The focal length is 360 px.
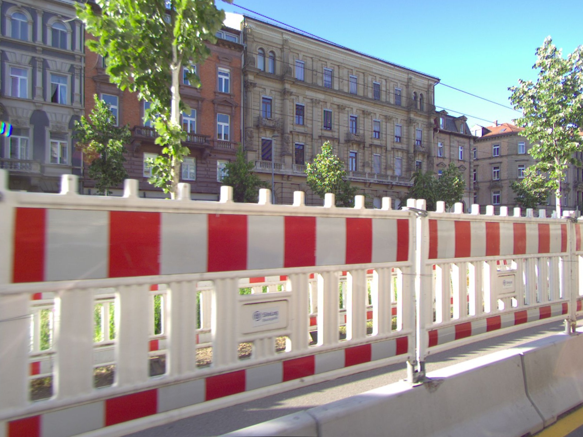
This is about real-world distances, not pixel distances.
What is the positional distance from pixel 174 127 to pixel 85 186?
24.3 meters

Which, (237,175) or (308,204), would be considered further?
(308,204)

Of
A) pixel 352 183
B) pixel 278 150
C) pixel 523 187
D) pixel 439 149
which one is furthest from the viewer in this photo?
pixel 439 149

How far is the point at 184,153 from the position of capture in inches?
171

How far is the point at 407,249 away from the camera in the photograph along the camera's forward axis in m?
2.34

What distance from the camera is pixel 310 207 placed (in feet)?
114

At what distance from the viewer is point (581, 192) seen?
217ft

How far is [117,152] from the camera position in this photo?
1200 centimetres

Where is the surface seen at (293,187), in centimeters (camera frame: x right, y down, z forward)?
(15, -280, 3390)

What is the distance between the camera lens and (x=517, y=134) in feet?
33.4

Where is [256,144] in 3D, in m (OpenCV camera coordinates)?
(-3.14, -6.34, 32.08)

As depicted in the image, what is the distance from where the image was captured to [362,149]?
38752 millimetres

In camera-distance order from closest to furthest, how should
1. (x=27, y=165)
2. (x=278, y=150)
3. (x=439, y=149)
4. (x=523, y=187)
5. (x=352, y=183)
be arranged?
(x=27, y=165), (x=523, y=187), (x=278, y=150), (x=352, y=183), (x=439, y=149)

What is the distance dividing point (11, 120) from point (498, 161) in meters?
62.5

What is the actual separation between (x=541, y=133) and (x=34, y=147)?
27.3 m

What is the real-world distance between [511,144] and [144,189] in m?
55.5

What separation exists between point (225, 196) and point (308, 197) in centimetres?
1019

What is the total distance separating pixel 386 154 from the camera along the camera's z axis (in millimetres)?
40507

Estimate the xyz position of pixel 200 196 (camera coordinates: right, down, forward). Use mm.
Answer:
(-7440, -1763, 29086)

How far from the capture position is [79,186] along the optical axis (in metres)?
24.6

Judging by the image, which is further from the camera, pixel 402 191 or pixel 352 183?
pixel 402 191

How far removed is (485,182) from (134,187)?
55.0m

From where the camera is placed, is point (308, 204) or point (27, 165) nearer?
point (27, 165)
